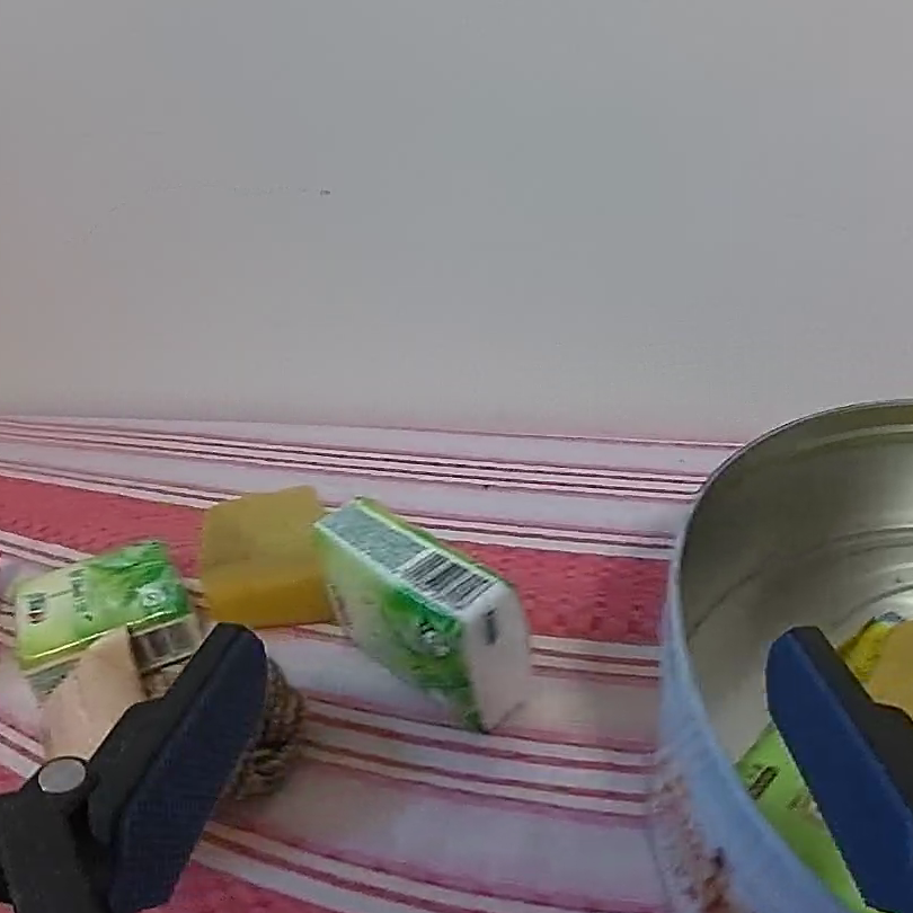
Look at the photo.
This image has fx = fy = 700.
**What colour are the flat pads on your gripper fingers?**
dark blue

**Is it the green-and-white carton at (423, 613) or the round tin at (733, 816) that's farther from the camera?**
the green-and-white carton

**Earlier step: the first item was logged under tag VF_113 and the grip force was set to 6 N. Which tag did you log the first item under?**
The first item was logged under tag VF_113.

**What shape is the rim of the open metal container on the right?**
round

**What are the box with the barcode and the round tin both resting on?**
a striped cloth

